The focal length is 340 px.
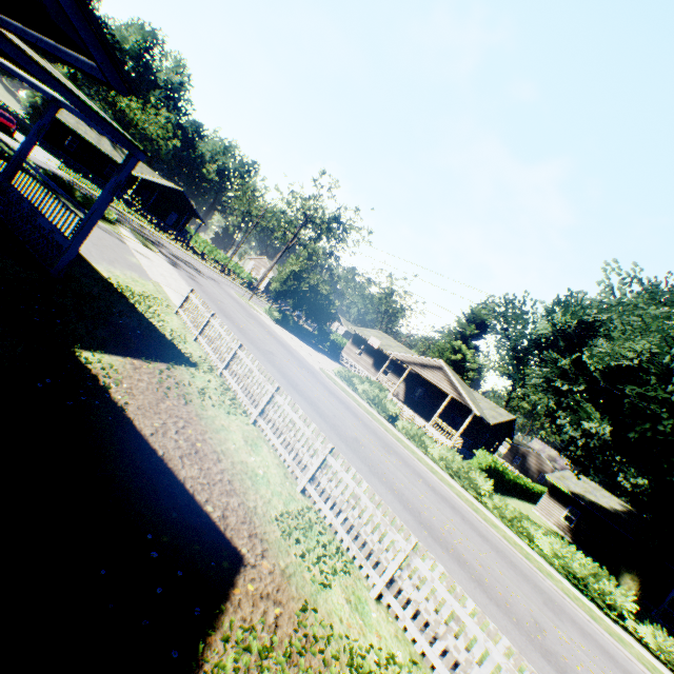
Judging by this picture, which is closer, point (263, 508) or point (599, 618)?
point (263, 508)

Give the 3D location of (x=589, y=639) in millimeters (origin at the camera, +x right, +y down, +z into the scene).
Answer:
(8297, 9960, 11086)

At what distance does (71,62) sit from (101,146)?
56.3 m

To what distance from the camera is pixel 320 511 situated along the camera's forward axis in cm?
723

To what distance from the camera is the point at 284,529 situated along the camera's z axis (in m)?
6.10

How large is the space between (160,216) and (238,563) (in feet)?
203

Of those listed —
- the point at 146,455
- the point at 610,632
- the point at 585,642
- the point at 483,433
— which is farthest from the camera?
the point at 483,433

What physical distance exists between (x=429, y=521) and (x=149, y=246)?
26.3m

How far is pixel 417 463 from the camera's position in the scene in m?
18.5

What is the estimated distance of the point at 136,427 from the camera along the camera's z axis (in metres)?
6.02

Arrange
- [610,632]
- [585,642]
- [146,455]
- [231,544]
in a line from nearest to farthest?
[231,544]
[146,455]
[585,642]
[610,632]

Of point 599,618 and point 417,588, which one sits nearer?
point 417,588

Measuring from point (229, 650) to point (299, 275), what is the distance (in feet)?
116

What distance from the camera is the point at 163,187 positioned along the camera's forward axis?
4934 centimetres

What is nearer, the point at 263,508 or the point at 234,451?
the point at 263,508

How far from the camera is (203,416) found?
7930mm

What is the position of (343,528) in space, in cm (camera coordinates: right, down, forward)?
(14, 386, 681)

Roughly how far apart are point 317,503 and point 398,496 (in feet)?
17.7

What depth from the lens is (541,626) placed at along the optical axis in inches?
378

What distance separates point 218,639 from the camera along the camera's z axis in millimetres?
3693

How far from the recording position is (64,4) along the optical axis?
331 cm

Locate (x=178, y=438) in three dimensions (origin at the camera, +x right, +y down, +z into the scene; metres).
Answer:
(-3.06, 1.96, 6.52)

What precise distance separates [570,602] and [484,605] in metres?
8.19
